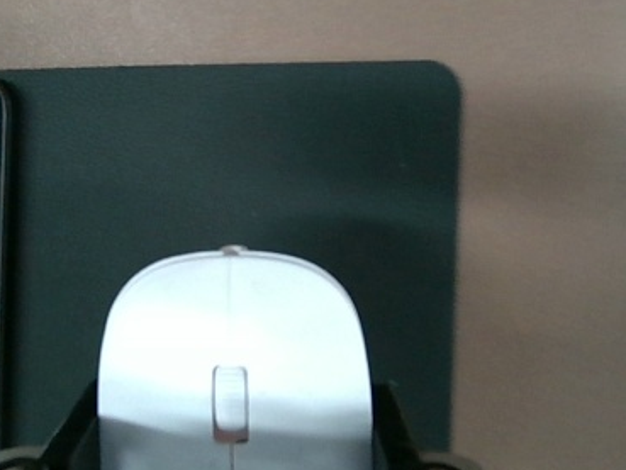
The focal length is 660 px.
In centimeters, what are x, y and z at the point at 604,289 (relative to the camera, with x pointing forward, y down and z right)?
(21.9, 1.7, 9.5)

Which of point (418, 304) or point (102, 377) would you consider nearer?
point (102, 377)

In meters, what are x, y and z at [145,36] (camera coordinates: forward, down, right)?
(0.205, -0.064, -0.054)

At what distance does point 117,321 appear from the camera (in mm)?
134

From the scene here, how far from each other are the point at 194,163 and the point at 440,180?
8.0 cm

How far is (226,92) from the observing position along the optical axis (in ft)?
0.68

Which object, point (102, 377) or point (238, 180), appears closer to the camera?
point (102, 377)

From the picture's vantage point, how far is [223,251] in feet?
0.46

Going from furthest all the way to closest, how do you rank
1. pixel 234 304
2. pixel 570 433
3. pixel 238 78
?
pixel 570 433 → pixel 238 78 → pixel 234 304

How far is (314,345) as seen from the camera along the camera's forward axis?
0.13 m

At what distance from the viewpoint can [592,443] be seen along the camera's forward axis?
0.760 feet

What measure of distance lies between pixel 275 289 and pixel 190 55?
0.11m

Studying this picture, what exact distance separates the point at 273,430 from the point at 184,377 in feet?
0.07

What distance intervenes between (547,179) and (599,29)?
0.158 ft

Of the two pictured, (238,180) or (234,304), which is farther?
(238,180)

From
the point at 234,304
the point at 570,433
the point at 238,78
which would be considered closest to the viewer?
the point at 234,304

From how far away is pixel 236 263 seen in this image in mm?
132

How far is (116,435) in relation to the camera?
5.28 inches

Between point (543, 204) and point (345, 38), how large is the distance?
8.3 cm

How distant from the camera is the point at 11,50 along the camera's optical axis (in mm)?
208

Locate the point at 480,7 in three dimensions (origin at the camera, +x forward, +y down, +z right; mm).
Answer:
(200, -70, 52)

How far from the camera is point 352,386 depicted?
0.434 ft

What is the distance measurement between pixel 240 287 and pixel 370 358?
4.16 inches
